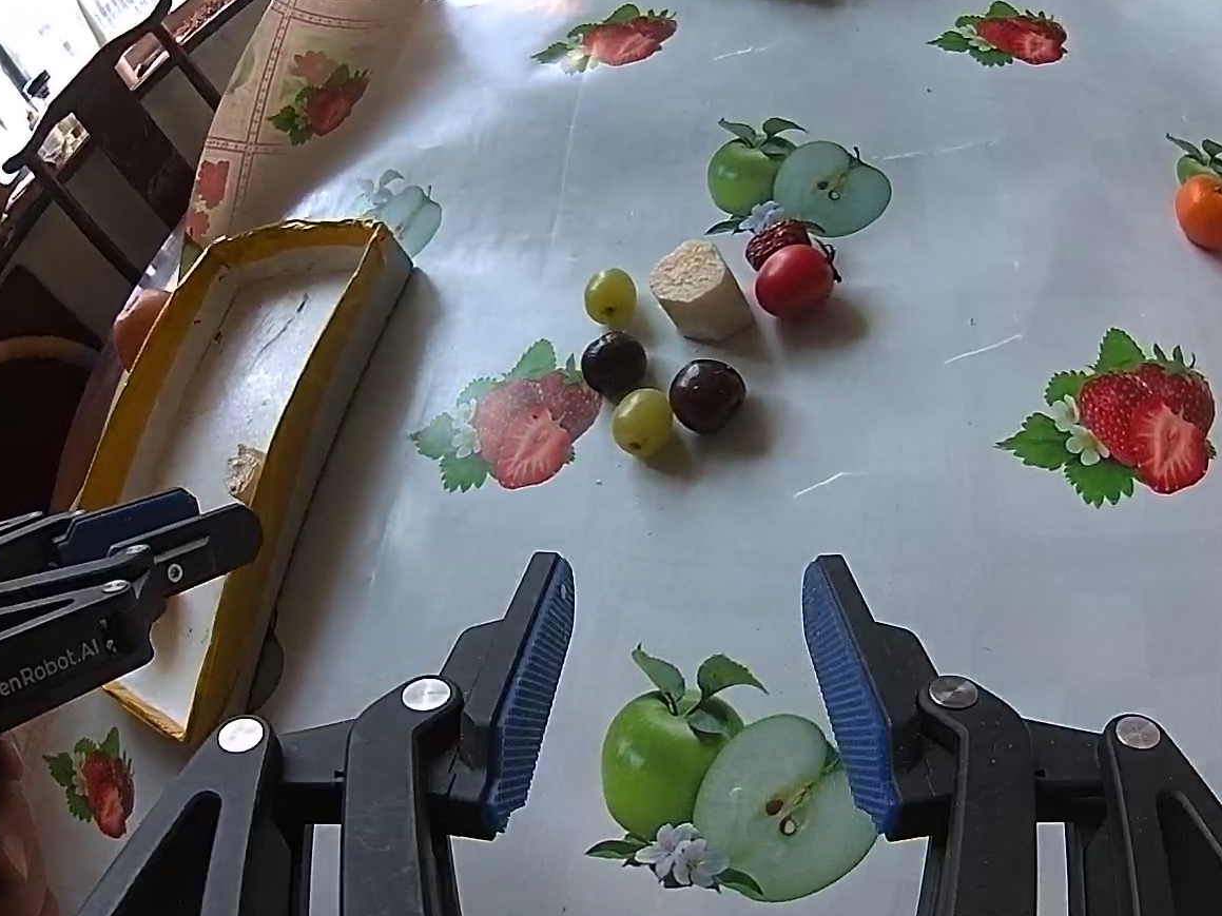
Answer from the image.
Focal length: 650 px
If the gripper fingers can only open to 0.02 m, is the red cherry tomato seen at (x=798, y=279) too wide to fit between them? -> Yes
Must the red cherry tomato seen at (x=798, y=279) go left or right to be in the horizontal centre of the picture? -> Left
Could you work out how the green grape seen at (x=645, y=412) must move to reach the red cherry tomato seen at (x=798, y=279), in terms of the camera's left/right, up/down and forward/back? Answer in m. -> Right: 0.061 m, up: 0.053 m, forward: 0.013 m
